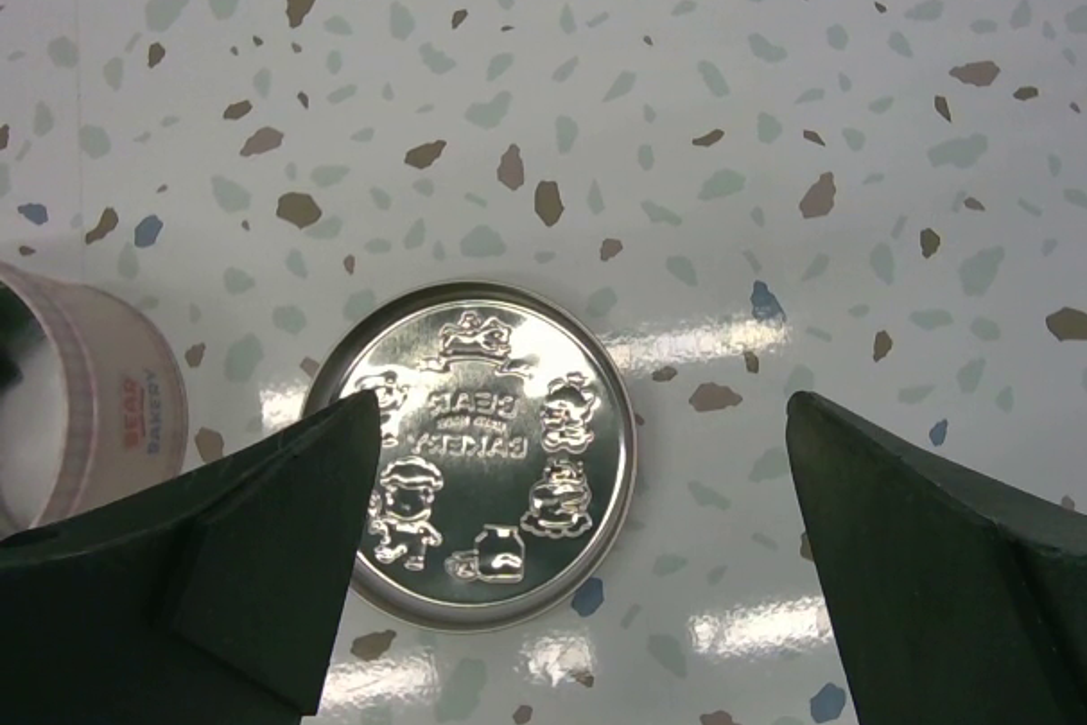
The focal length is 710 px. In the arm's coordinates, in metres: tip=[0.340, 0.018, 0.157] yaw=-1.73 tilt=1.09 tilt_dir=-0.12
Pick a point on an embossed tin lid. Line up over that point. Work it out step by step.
Embossed tin lid: at (504, 485)
Spot straight below the gripper: (613, 442)
Gap right in the image ≈ -0.044 m
Gap up in the image ≈ -0.017 m
Image right, in the arm's axes = (cos(yaw), sin(yaw)) = (cos(-1.73), sin(-1.73)) = (-0.159, -0.987)
Image up, in the arm's axes = (-sin(yaw), cos(yaw)) = (0.987, -0.159)
Move = gap right × image right + gap up × image up = -0.044 × (-0.159, -0.987) + (-0.017) × (0.987, -0.159) = (-0.010, 0.046) m
Target = tip + move = (0.340, 0.018) + (-0.010, 0.046) = (0.330, 0.064) m
Distance to move = √((-0.010)² + 0.046²) = 0.047 m
Already lined up (within 0.02 m)? 0.047 ≥ 0.02, so no
